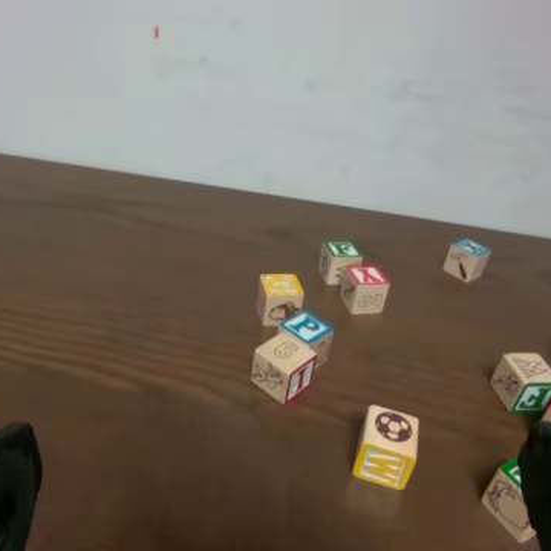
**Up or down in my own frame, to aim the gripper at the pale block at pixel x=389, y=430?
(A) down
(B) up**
(A)

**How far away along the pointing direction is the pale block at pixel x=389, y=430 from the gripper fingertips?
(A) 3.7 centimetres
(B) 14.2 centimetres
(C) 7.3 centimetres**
(B)

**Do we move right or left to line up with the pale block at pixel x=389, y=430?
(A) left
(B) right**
(B)

